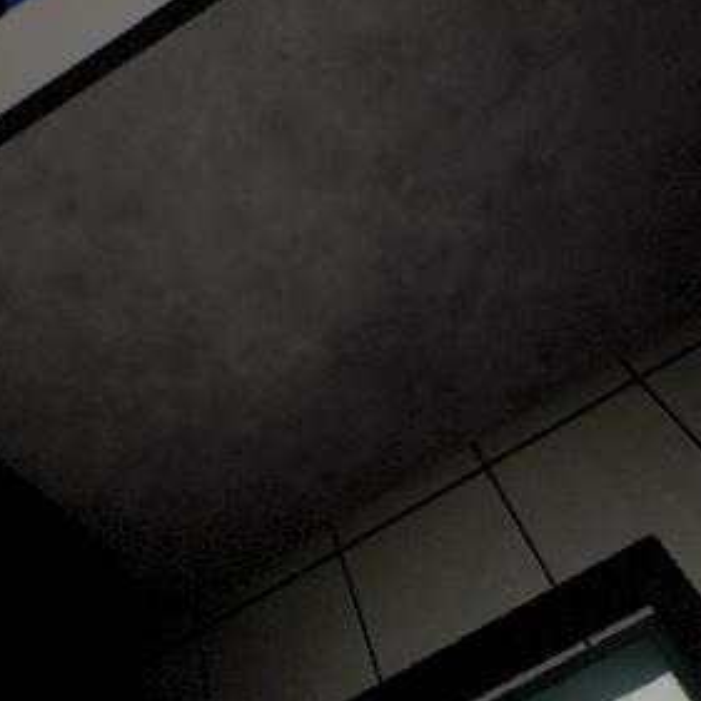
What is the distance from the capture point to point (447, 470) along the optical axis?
230 cm

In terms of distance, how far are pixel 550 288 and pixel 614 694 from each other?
3.36ft

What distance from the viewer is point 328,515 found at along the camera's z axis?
2.34m

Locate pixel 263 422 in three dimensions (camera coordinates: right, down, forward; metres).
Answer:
(-0.23, 0.20, 2.11)

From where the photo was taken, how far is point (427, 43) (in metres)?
1.71

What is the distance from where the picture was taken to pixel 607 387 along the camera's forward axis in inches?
87.7

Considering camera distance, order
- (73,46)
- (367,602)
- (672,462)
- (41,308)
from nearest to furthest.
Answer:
(73,46), (41,308), (672,462), (367,602)

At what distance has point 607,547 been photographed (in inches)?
73.4

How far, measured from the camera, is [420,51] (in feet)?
5.63

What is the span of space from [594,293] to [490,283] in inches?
12.4

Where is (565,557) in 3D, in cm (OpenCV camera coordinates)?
(53, 52, 190)

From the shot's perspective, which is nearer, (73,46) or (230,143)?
(73,46)

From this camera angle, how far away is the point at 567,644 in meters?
1.72

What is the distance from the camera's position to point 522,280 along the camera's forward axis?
207 centimetres

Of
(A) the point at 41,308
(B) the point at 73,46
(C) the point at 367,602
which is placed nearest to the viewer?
(B) the point at 73,46

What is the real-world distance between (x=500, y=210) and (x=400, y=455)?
753 mm

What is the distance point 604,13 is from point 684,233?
2.08 feet

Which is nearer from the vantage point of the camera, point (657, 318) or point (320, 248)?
point (320, 248)

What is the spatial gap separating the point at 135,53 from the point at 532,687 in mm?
1538

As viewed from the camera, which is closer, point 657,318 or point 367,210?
point 367,210

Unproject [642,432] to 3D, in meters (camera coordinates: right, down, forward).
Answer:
(0.77, 0.22, 2.06)

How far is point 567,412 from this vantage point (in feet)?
7.33

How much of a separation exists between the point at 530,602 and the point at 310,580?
0.68 metres
